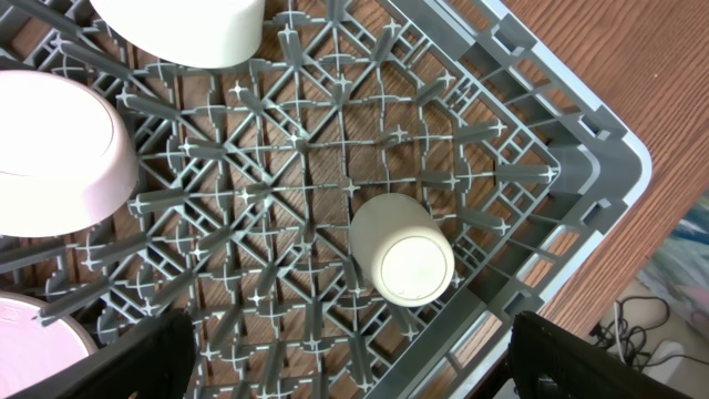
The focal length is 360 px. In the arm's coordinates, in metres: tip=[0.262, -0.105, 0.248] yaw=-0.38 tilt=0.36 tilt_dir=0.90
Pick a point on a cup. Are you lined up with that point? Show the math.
Cup: at (404, 255)
Spot straight below the gripper: (324, 213)
Gap right in the picture ≈ 0.050 m
Gap up in the picture ≈ -0.015 m
Picture right, in the arm's axes = (cos(yaw), sin(yaw)) = (cos(-0.38), sin(-0.38)) = (0.929, -0.371)
Picture up, in the arm's axes = (-sin(yaw), cos(yaw)) = (0.371, 0.929)
Move = gap right × picture right + gap up × picture up = 0.050 × (0.929, -0.371) + (-0.015) × (0.371, 0.929) = (0.041, -0.032) m
Goal = tip + move = (0.262, -0.105) + (0.041, -0.032) = (0.303, -0.137) m
Distance to move = √(0.041² + (-0.032)²) = 0.052 m
Lined up (within 0.02 m)? 0.052 ≥ 0.02, so no
